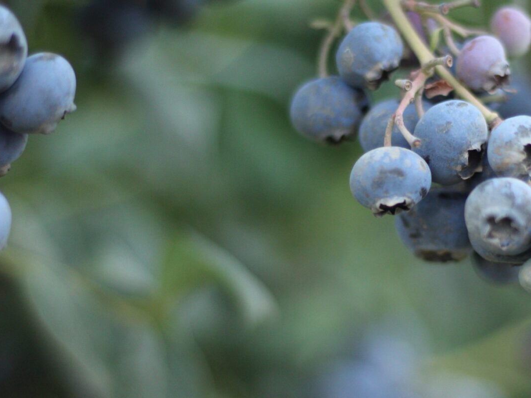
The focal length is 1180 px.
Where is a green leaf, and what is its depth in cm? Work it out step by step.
Pixel: (218, 271)
Endpoints: (168, 252), (275, 309)
Size in the image = √((275 - 168)² + (309 - 252)²) = 121 px
Actual size ≈ 2.8 cm
Depth = focal length · actual size / size in the image = 1180 · 2.8 / 121 = 27.3 cm
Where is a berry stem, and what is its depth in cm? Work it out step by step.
Pixel: (405, 104)
Endpoints: (389, 146), (429, 61)
Size in the image = √((429 - 389)² + (146 - 61)²) = 94 px
Actual size ≈ 1.5 cm
Depth = focal length · actual size / size in the image = 1180 · 1.5 / 94 = 18.8 cm
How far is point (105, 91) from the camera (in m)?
0.299
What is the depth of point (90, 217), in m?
0.320
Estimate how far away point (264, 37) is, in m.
0.335
